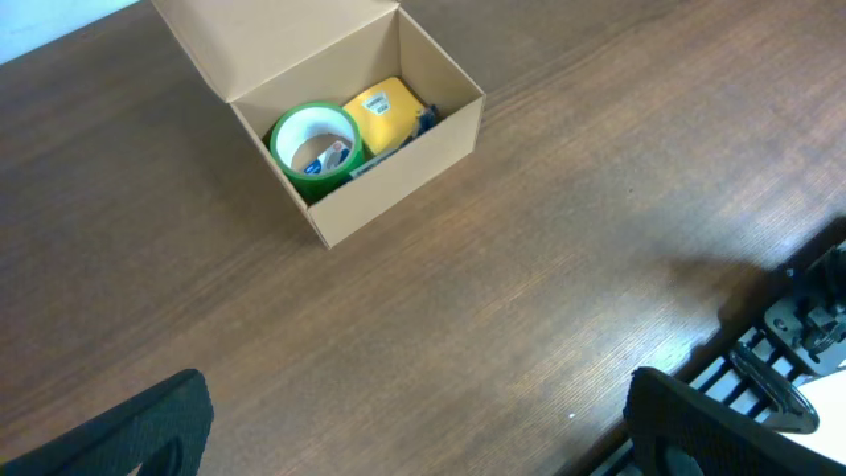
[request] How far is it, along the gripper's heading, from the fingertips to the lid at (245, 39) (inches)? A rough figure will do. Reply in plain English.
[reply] Counting only the direction the gripper points, the lid at (245, 39) is ahead of the jaw tips by 14 in.
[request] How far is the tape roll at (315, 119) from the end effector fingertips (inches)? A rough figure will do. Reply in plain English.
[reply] The Euclidean distance from the gripper fingertips to the tape roll at (315, 119) is 16 in.
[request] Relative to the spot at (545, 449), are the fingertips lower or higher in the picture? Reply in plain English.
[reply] In the picture, the fingertips appear higher than the spot at (545, 449).
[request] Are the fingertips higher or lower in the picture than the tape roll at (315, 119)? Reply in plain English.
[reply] The fingertips are lower in the picture.
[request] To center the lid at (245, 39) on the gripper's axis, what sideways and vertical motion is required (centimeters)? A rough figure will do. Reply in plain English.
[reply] To line the gripper up with the lid at (245, 39) in its own frame, it should move 16 cm left and 6 cm up.
